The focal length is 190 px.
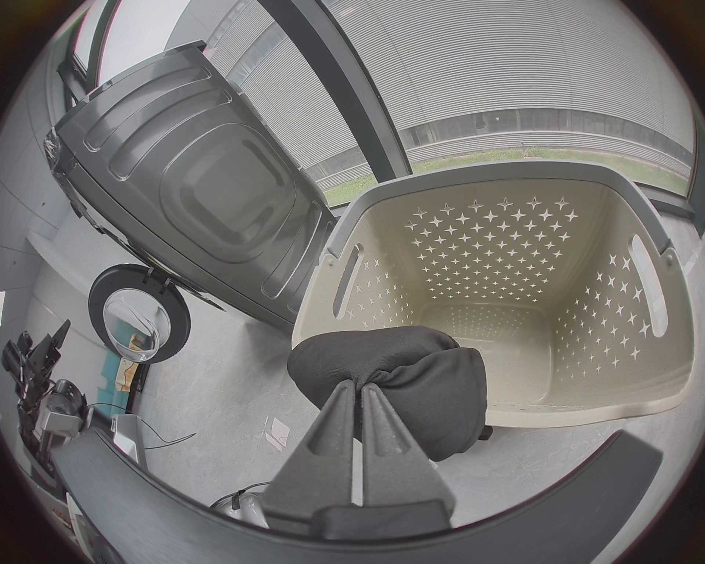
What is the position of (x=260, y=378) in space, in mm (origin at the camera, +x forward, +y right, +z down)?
(639, -350, 371)

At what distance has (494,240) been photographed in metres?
0.250

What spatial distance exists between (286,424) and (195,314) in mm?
1376

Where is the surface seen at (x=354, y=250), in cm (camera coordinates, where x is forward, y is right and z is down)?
(28.2, 0.4, -4.5)

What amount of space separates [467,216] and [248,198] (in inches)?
15.97

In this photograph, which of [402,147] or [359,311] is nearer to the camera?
[359,311]

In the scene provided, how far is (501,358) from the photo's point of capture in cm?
33.1

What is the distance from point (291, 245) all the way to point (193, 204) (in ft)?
0.773

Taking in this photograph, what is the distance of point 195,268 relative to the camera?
0.272 m

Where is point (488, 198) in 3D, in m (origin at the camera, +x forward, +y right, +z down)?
(0.202, 0.176, -0.107)

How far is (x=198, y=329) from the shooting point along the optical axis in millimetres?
1130

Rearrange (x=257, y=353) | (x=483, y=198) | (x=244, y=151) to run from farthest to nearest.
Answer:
(x=257, y=353) > (x=244, y=151) > (x=483, y=198)

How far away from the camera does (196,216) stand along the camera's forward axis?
0.873ft

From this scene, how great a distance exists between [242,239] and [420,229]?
335 mm

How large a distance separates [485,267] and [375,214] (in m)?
0.226

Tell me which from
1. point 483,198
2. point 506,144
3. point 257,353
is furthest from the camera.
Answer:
point 257,353

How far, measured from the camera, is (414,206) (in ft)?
0.843

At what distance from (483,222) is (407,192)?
0.119 meters

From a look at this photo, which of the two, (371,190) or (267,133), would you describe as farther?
(267,133)

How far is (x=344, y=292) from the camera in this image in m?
0.263

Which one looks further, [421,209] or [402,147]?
[402,147]

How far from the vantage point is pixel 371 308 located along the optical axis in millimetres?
303

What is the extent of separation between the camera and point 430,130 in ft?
1.512
